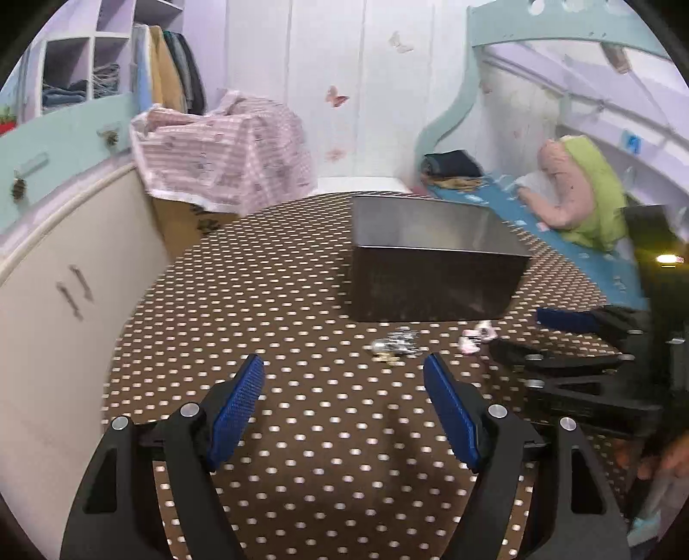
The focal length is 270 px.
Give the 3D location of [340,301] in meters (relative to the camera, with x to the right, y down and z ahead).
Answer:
(-0.005, 0.011, 0.232)

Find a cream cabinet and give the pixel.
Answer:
[56, 302]

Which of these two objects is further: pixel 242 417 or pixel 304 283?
pixel 304 283

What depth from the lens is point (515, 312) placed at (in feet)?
0.732

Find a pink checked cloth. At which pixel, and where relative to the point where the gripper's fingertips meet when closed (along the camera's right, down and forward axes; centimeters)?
(224, 151), offset (-37.4, -45.8, 55.0)

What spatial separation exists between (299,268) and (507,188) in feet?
5.608

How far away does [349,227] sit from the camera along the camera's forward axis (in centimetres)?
33.7

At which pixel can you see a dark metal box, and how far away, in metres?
[431, 280], 0.186 metres

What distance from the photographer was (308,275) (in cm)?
25.9

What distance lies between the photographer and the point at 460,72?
1.110 m

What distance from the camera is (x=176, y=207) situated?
812 mm

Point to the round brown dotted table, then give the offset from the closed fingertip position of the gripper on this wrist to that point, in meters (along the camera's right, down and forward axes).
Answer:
[302,409], offset (-0.028, 0.041, 0.024)

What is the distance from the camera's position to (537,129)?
1295 mm

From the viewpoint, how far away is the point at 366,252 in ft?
0.562

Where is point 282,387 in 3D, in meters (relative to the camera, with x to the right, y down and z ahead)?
(-0.043, 0.066, 0.166)

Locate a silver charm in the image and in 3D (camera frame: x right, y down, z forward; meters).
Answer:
[403,342], at (0.043, 0.040, 0.195)

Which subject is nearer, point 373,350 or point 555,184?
point 373,350

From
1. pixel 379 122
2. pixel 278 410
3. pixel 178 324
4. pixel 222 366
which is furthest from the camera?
pixel 379 122

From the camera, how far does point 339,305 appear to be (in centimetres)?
22.8

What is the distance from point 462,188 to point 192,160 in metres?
1.319

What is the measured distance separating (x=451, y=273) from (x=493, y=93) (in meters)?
1.823

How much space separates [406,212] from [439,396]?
163 mm
